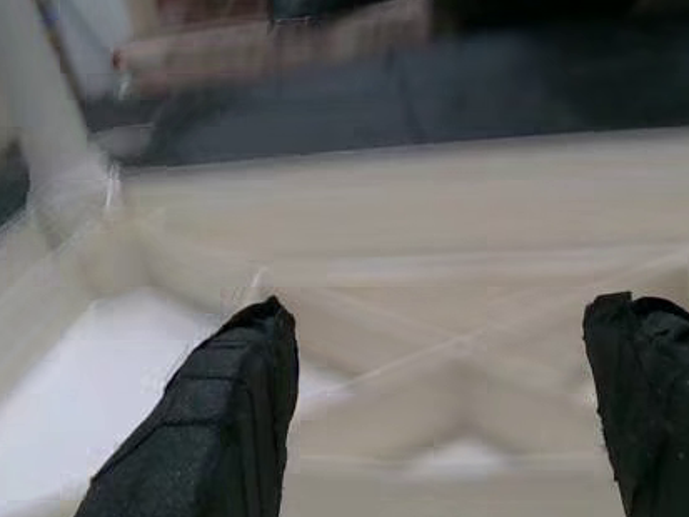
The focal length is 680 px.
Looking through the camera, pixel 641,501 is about 8.0 centimetres away.
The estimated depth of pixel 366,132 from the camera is 51.4 centimetres.
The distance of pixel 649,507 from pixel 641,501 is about 0.2 centimetres.
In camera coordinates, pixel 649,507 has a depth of 7.8 centimetres.
